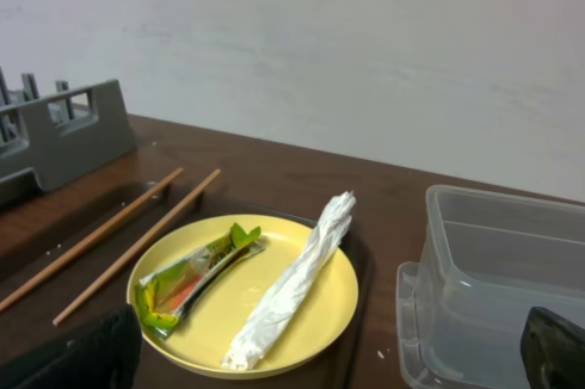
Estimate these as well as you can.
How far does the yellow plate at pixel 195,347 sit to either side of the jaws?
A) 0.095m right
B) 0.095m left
B)
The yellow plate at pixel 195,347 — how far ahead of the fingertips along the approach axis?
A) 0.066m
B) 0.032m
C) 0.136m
C)
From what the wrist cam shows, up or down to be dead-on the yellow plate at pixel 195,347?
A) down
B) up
A)
